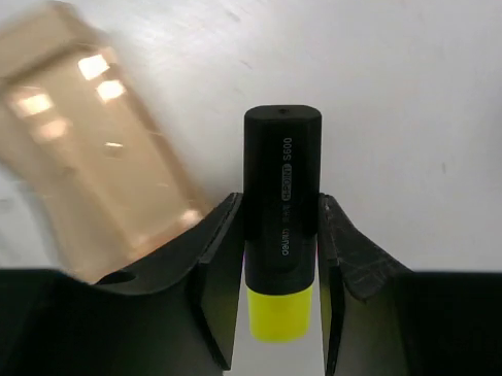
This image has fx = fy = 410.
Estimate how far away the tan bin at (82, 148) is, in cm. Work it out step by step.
Actual size ≈ 9.8 cm
Edge pixels: (15, 175), (138, 99)
Size in pixels = √((138 - 15)² + (175 - 99)²) = 145 px
Depth = focal length · actual size / size in pixels = 410 · 9.8 / 145 = 27.7 cm
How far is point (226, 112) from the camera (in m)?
0.295
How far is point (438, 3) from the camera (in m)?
0.313
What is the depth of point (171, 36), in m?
0.280
